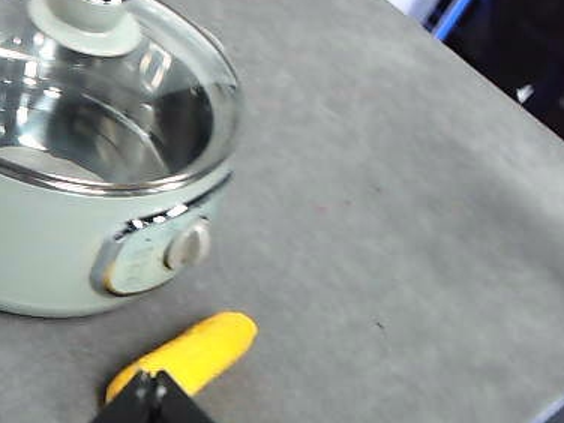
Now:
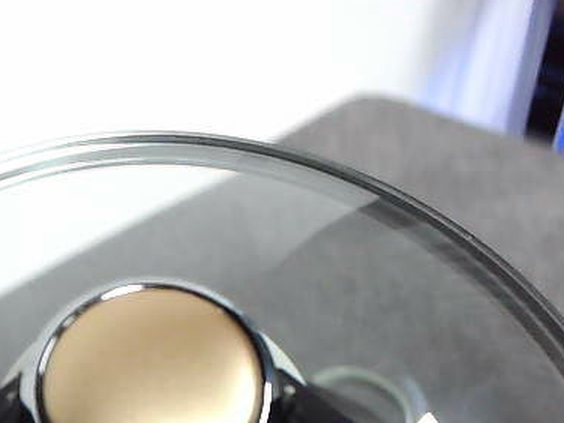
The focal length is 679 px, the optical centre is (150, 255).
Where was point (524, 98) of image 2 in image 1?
[416, 16]
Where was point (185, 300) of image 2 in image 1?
moved
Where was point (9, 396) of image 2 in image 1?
on the gripper
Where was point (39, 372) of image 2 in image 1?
moved
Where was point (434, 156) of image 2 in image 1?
out of view
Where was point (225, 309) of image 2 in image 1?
moved
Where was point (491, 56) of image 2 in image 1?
out of view
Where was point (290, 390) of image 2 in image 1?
on the gripper
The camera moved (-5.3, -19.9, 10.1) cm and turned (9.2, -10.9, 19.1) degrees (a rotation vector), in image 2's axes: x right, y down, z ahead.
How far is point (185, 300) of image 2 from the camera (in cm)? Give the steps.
Same point in image 1: it moved, so can't triangulate
Estimated depth ≈ 11.7 cm
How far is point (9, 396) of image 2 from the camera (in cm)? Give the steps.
Same point in image 1: it moves with the camera, so can't triangulate
Estimated depth ≈ 11.7 cm
